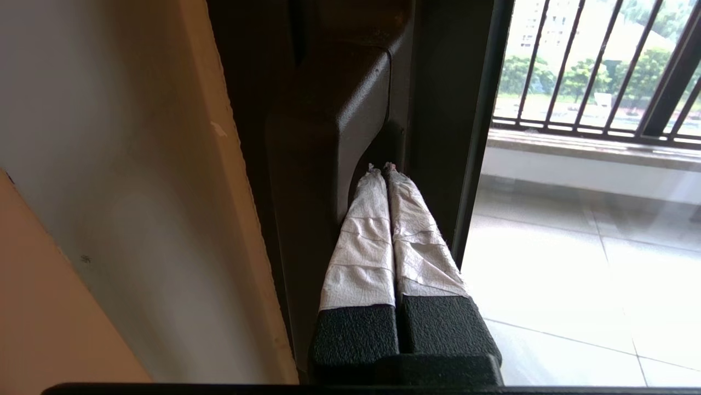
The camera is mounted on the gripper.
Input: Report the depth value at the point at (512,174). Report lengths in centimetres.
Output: 164
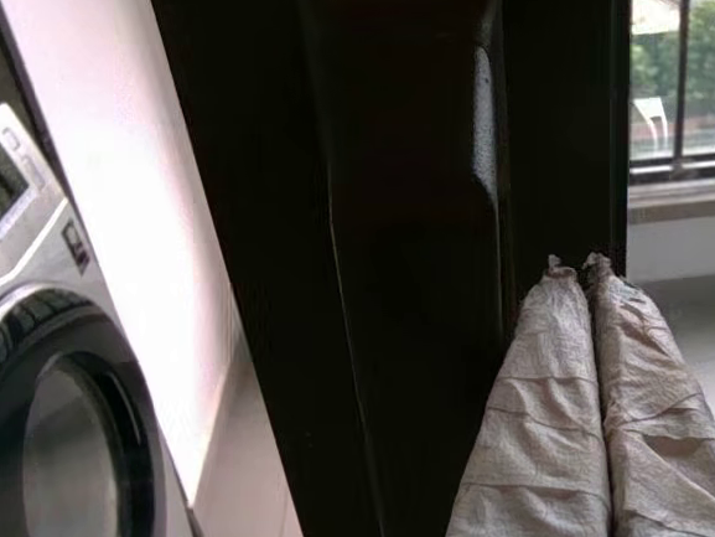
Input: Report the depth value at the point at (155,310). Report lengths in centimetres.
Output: 137
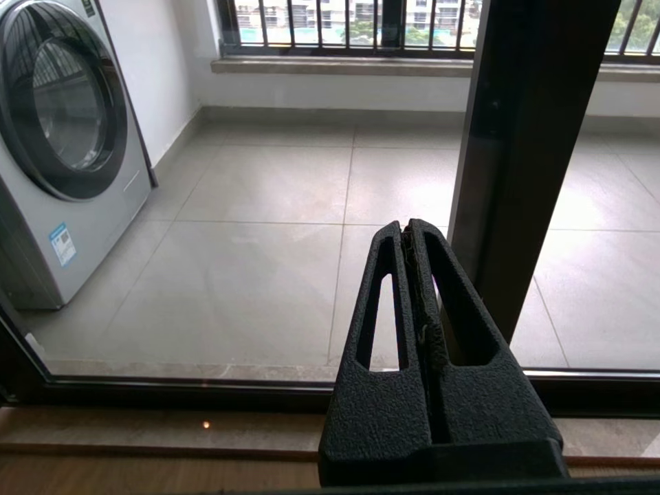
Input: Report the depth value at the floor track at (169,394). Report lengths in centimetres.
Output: 96
